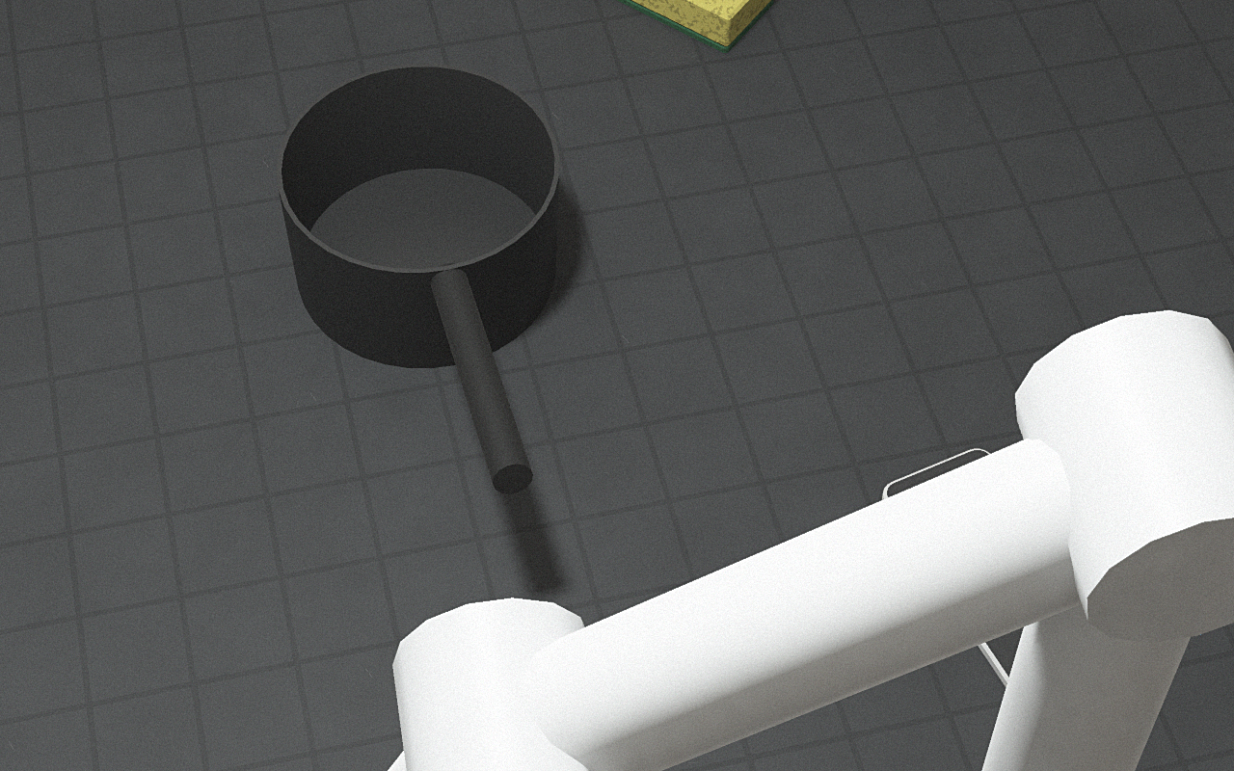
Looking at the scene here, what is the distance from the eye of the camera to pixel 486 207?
4.612ft

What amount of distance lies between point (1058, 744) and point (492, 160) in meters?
0.834

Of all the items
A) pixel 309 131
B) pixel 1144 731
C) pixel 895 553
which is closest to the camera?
pixel 895 553

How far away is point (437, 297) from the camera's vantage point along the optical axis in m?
1.249

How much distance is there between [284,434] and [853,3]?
526mm

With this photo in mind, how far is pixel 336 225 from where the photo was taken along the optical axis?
4.575ft

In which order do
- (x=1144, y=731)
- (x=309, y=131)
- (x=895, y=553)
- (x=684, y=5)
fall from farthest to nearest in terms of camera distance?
(x=684, y=5) → (x=309, y=131) → (x=1144, y=731) → (x=895, y=553)

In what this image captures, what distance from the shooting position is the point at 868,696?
1202 mm

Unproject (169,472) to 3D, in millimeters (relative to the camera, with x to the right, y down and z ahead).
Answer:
(-265, 52, 1283)

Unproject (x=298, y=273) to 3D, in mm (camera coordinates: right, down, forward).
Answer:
(-195, -69, 1330)

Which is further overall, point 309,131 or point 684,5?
point 684,5

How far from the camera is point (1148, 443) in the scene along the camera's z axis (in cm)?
53.3

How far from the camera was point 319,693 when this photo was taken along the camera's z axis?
1.197 m

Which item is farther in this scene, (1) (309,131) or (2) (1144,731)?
(1) (309,131)

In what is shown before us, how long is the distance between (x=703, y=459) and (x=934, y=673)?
19.1 centimetres

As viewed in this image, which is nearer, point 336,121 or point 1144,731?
point 1144,731

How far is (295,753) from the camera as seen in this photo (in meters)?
1.175

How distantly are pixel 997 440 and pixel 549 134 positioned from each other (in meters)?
0.329

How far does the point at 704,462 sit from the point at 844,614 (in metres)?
0.729

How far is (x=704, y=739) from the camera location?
1.934ft

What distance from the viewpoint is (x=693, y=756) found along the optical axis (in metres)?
0.600

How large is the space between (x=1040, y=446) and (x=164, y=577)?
0.780 meters

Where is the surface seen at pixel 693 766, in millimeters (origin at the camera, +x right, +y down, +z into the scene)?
(41, 206, 1174)
